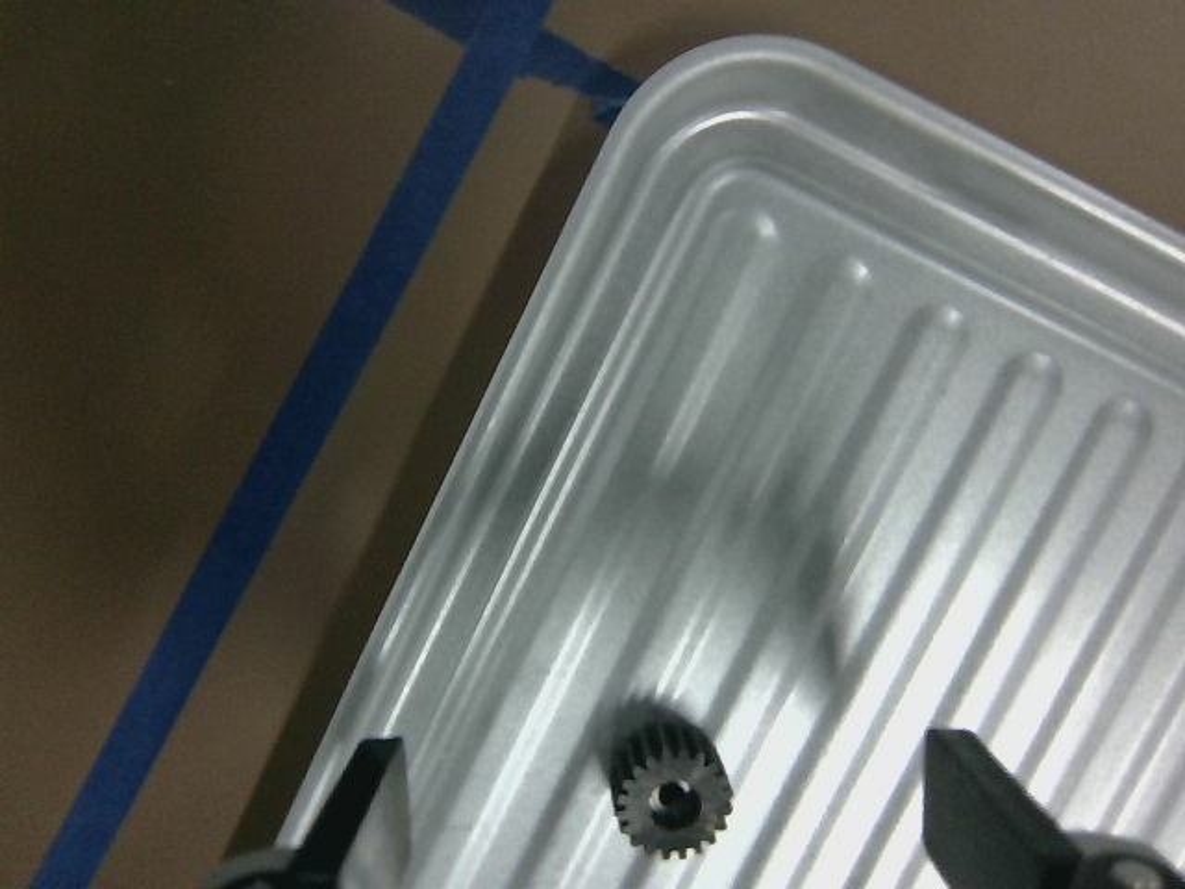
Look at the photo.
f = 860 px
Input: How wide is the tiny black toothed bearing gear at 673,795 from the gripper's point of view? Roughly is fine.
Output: 0.02m
